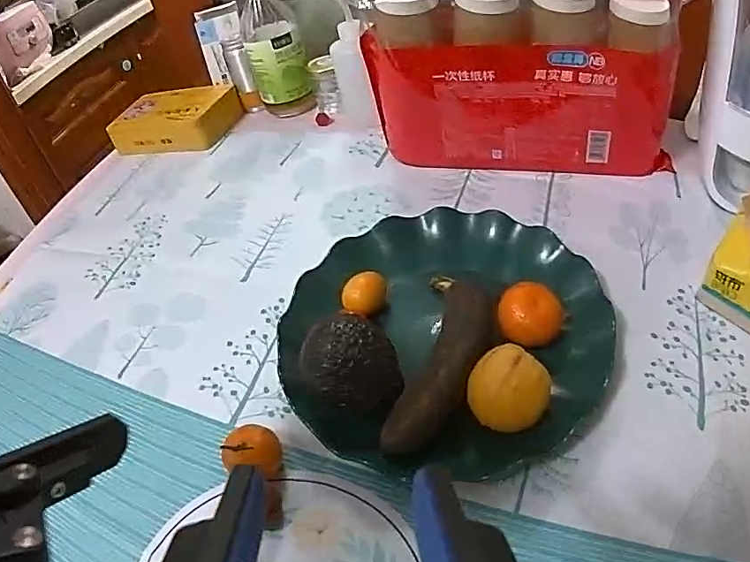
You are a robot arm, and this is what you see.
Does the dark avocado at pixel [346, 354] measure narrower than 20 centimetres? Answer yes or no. yes
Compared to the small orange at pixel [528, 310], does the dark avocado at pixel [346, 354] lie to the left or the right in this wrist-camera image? left
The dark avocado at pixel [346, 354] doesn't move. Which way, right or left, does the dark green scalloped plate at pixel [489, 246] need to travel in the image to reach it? left
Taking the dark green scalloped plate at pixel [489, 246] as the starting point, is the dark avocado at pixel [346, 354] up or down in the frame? down
